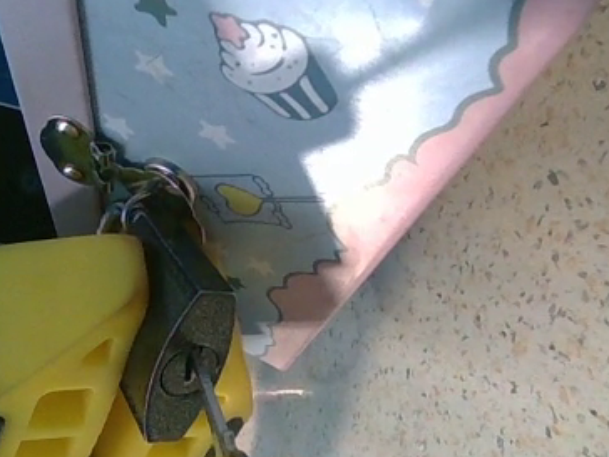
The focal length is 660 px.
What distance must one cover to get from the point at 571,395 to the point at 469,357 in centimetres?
4.4

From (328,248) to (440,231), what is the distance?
12.0cm

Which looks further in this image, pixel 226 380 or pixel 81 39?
pixel 226 380

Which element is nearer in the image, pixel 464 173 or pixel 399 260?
pixel 464 173

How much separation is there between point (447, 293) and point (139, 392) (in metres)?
0.138

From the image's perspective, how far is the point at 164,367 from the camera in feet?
0.377

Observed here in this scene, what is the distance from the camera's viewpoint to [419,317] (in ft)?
0.805

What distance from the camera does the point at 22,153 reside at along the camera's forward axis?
187 millimetres

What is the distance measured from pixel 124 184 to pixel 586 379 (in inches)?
4.90

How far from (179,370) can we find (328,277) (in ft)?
0.113

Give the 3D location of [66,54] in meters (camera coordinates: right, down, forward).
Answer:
(-0.041, -0.030, 0.109)

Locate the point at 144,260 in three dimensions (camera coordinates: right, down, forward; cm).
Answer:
(-3.0, 0.6, 12.1)

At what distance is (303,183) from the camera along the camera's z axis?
11.3 centimetres

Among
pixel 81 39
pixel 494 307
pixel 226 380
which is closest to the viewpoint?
pixel 81 39

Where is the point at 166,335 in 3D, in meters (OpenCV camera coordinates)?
(-0.024, 0.019, 0.112)

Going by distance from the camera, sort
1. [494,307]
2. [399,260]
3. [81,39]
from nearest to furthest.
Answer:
[81,39] < [494,307] < [399,260]

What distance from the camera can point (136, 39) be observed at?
10.3cm

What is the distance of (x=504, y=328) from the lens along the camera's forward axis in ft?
0.660

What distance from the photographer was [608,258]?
167mm

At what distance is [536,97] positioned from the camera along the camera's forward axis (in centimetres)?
19.5

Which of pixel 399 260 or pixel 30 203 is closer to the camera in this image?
pixel 30 203

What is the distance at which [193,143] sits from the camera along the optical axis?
0.381ft

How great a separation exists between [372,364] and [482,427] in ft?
0.246
